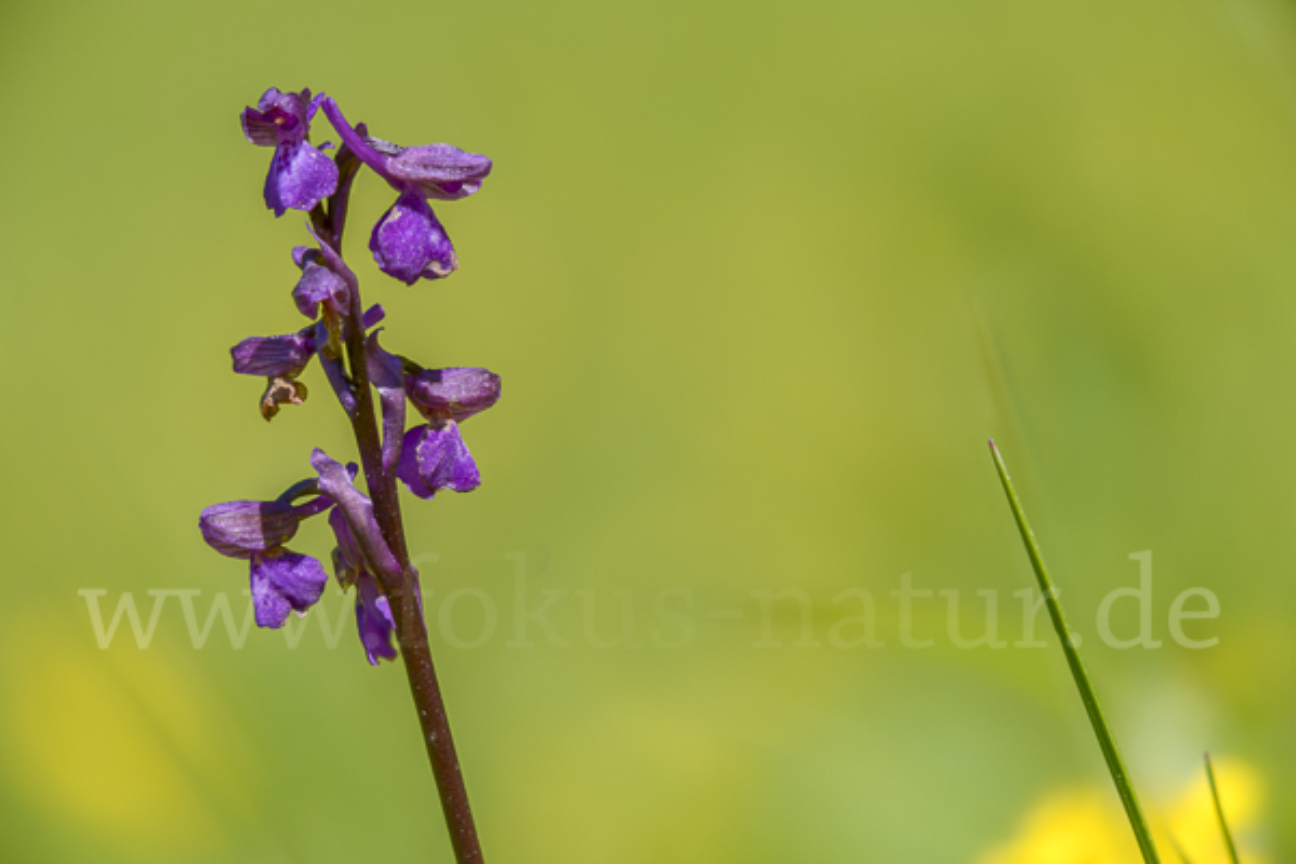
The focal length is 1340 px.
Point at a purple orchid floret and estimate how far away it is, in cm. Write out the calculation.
Pixel: (411, 210)
Endpoints: (327, 98), (441, 277)
Span in pixels = sqrt((441 - 327)^2 + (277 - 98)^2) = 212 px
Real span: about 1.9 cm
Depth = focal length * real span / span in pixels = 1340 * 1.9 / 212 = 12.0 cm
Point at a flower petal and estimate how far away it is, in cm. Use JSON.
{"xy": [441, 169], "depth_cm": 12.2}
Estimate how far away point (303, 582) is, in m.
0.13
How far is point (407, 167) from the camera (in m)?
0.12
